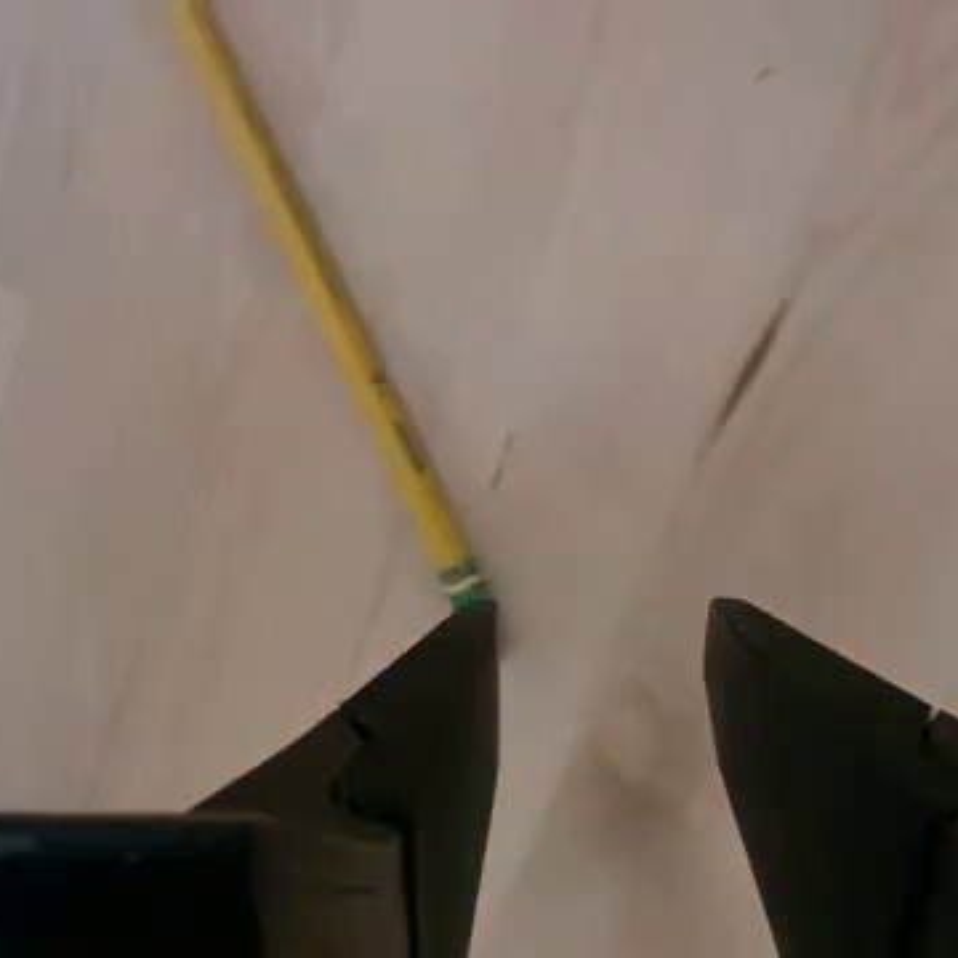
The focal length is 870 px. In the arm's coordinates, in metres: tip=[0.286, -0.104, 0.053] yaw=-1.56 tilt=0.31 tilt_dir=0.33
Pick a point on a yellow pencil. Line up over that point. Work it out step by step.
Yellow pencil: at (318, 294)
Where the gripper would land: (584, 569)
Gap right in the image: about -0.052 m
Gap up in the image: about 0.055 m
Image right, in the arm's axes = (cos(yaw), sin(yaw)) = (cos(-1.56), sin(-1.56)) = (0.011, -1.000)
Image up, in the arm's axes = (-sin(yaw), cos(yaw)) = (1.000, 0.011)
Move = gap right * image right + gap up * image up = -0.052 * (0.011, -1.000) + 0.055 * (1.000, 0.011) = (0.054, 0.053) m
New position = tip + move = (0.286, -0.104) + (0.054, 0.053) = (0.340, -0.051) m
Length of the move = sqrt(0.054^2 + 0.053^2) = 0.076 m
Lined up before the move (within 0.02 m)? 0.076 >= 0.02, so no
